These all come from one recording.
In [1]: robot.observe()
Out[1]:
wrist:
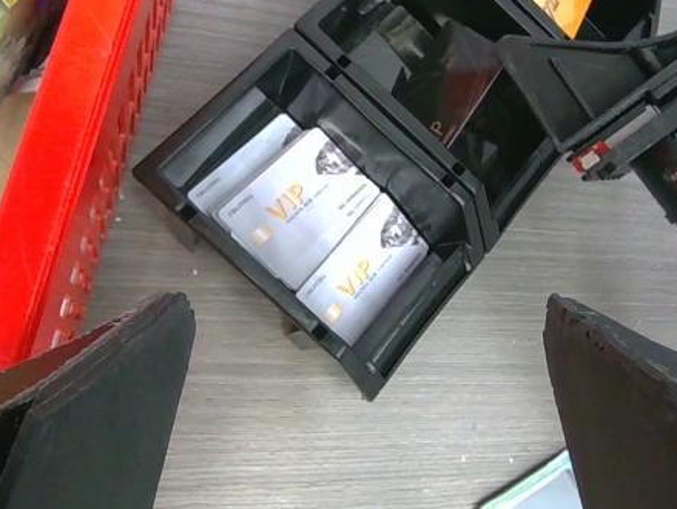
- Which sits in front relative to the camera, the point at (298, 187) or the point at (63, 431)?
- The point at (63, 431)
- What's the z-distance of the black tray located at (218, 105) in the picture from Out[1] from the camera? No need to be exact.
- 322 millimeters
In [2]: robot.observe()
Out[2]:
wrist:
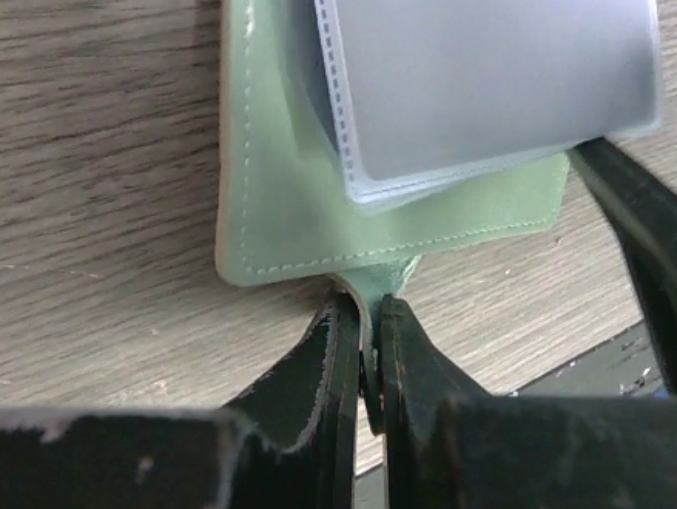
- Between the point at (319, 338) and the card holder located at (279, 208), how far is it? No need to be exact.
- 26 millimeters
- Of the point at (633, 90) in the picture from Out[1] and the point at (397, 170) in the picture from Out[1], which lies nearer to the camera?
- The point at (633, 90) in the picture from Out[1]
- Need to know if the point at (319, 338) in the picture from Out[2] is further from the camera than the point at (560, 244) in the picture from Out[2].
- No
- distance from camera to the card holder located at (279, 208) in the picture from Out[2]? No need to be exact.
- 117 millimeters
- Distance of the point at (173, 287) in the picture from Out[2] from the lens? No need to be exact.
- 128 millimeters
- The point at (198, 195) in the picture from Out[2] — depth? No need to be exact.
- 121 millimeters
